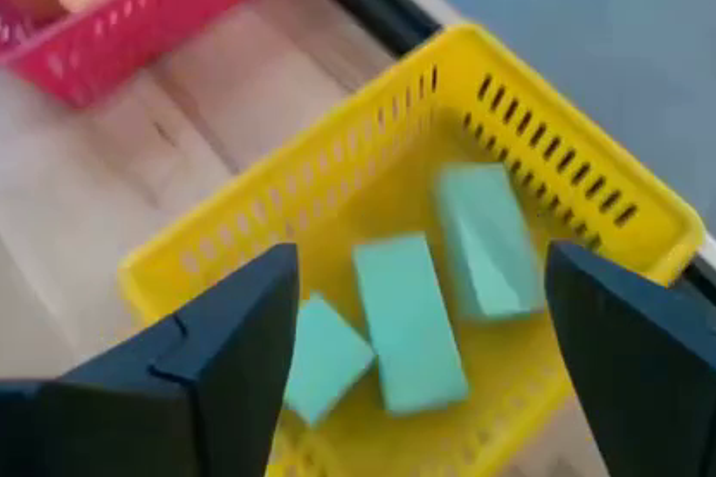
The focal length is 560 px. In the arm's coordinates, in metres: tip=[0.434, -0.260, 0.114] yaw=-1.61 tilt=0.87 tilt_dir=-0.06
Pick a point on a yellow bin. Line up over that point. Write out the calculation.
Yellow bin: at (329, 186)
Going straight down, the gripper lands at: (398, 361)
Error right in the picture ≈ -0.027 m
Error up in the picture ≈ 0.066 m
Picture right, in the arm's axes = (cos(yaw), sin(yaw)) = (cos(-1.61), sin(-1.61)) = (-0.039, -0.999)
Picture up, in the arm's axes = (-sin(yaw), cos(yaw)) = (0.999, -0.039)
Move = error right * picture right + error up * picture up = -0.027 * (-0.039, -0.999) + 0.066 * (0.999, -0.039) = (0.067, 0.024) m
New position = tip + move = (0.434, -0.260) + (0.067, 0.024) = (0.501, -0.236) m
Length of the move = sqrt(0.067^2 + 0.024^2) = 0.071 m
Lined up before moving (within 0.02 m)? 0.071 >= 0.02, so no
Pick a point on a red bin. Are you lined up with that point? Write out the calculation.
Red bin: at (73, 49)
Going straight down, the gripper lands at: (398, 361)
Error right in the picture ≈ -0.134 m
Error up in the picture ≈ 0.119 m
Picture right, in the arm's axes = (cos(yaw), sin(yaw)) = (cos(-1.61), sin(-1.61)) = (-0.039, -0.999)
Picture up, in the arm's axes = (-sin(yaw), cos(yaw)) = (0.999, -0.039)
Move = error right * picture right + error up * picture up = -0.134 * (-0.039, -0.999) + 0.119 * (0.999, -0.039) = (0.124, 0.129) m
New position = tip + move = (0.434, -0.260) + (0.124, 0.129) = (0.558, -0.131) m
Length of the move = sqrt(0.124^2 + 0.129^2) = 0.179 m
Lined up (within 0.02 m)? 0.179 >= 0.02, so no
